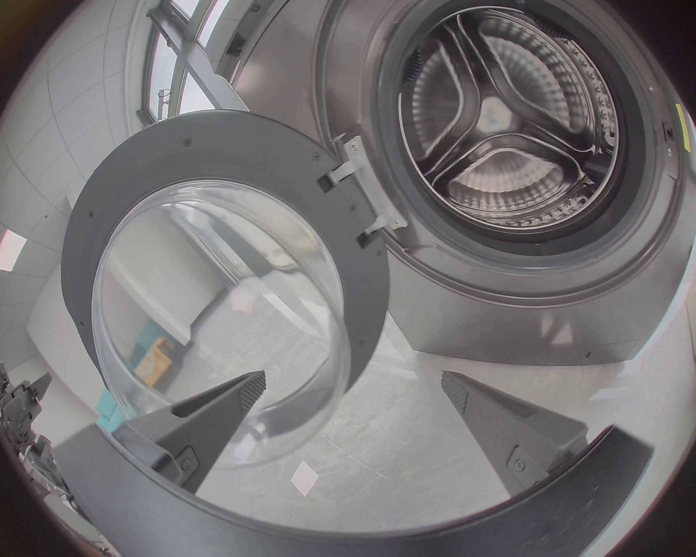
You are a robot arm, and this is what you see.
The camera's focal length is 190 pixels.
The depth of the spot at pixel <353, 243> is 0.216 meters.
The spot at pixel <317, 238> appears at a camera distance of 0.199 meters.
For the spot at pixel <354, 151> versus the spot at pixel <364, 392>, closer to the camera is the spot at pixel <354, 151>.
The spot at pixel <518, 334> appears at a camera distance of 0.262 meters.
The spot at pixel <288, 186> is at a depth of 0.171 meters.
